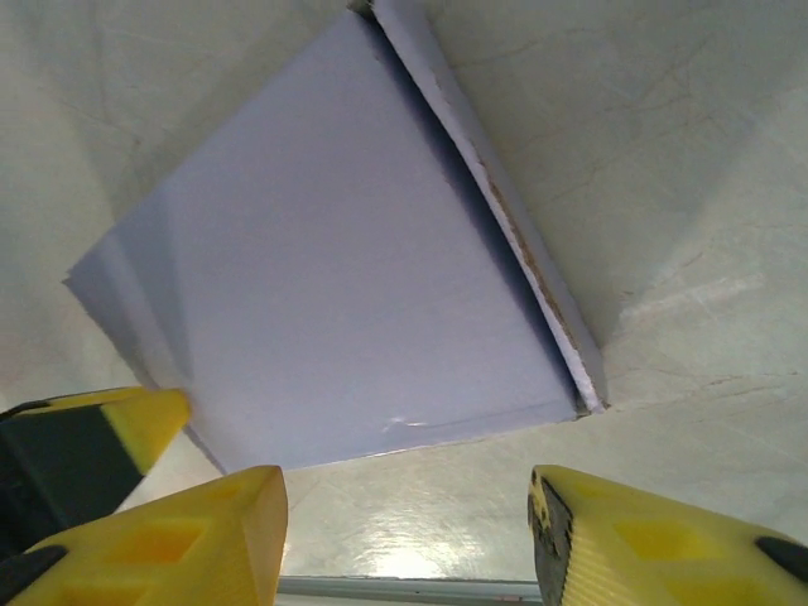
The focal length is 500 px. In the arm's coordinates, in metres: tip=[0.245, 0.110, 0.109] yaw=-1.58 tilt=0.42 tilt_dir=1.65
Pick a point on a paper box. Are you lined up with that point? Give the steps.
Paper box: pixel (337, 274)
Going straight down, the gripper lands at: (496, 324)
Gap right in the image ≈ -0.054 m
Gap up in the image ≈ 0.007 m
Image right, in the arm's axes = (cos(yaw), sin(yaw)) = (cos(-1.58), sin(-1.58)) = (-0.009, -1.000)
Image up, in the arm's axes = (-sin(yaw), cos(yaw)) = (1.000, -0.009)
Move = gap right × image right + gap up × image up = -0.054 × (-0.009, -1.000) + 0.007 × (1.000, -0.009) = (0.007, 0.054) m
Target = tip + move = (0.245, 0.110) + (0.007, 0.054) = (0.252, 0.164) m
Length of the move = √(0.007² + 0.054²) = 0.054 m
Lined up (within 0.02 m)? 0.054 ≥ 0.02, so no
